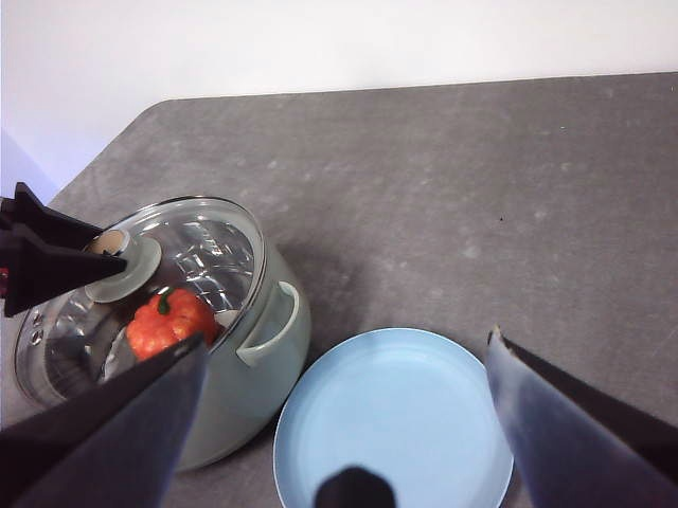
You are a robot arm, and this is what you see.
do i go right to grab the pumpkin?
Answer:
No.
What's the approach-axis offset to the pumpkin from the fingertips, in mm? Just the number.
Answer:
275
